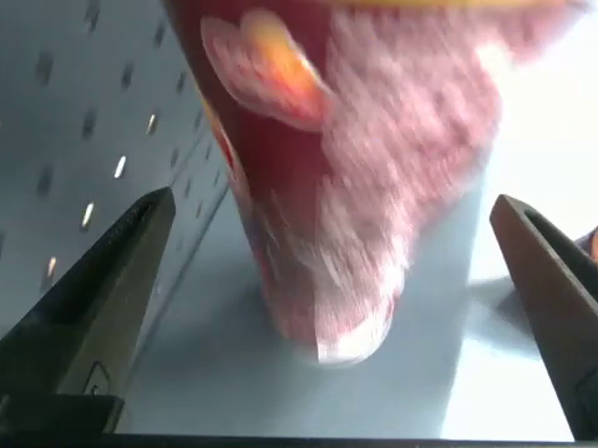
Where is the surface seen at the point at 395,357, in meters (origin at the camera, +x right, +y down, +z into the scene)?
(0.048, 0.067, 0.203)

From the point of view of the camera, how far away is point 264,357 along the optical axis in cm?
20.4

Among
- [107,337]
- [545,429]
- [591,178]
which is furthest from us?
[591,178]

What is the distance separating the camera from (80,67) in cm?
12.6

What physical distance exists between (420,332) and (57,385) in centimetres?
17.8

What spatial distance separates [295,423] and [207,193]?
0.130 metres

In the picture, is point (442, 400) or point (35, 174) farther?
point (442, 400)

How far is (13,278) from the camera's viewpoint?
12.5cm

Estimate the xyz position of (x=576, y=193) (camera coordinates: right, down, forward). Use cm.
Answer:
(17.2, -1.9, 25.1)

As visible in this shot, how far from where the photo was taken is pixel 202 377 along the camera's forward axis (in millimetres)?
200

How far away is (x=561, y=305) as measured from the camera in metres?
0.093

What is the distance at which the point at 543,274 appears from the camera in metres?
0.100

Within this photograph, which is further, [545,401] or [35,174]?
[545,401]

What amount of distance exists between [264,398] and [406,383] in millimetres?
69

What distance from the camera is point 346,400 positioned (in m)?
0.193

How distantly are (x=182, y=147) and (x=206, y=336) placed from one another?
0.317ft

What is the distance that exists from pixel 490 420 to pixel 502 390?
1.6 cm

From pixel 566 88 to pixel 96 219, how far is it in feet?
1.072

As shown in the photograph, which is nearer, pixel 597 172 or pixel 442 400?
pixel 442 400

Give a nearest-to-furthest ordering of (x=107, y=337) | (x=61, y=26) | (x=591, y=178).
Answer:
(x=107, y=337) → (x=61, y=26) → (x=591, y=178)

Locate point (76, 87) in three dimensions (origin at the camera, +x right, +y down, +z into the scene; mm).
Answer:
(-70, -43, 127)

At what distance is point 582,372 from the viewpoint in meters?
0.086

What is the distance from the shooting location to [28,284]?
0.131 m
